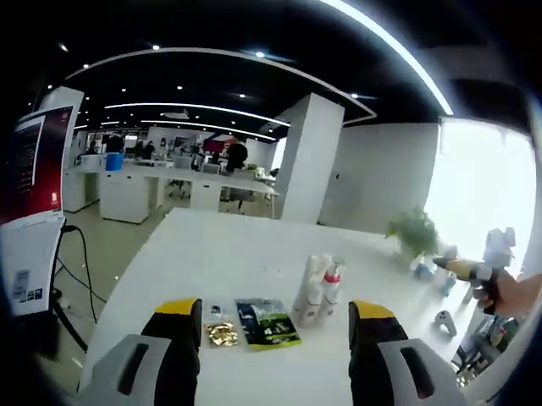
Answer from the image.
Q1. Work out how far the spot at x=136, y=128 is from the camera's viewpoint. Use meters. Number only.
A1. 3.812

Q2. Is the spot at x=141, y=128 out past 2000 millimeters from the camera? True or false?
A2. True.

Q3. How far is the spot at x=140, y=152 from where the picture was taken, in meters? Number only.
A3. 3.786

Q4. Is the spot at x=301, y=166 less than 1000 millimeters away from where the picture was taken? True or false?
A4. False.

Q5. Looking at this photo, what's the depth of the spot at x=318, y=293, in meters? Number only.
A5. 0.340

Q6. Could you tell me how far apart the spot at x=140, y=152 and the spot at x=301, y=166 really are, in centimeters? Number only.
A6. 462.6

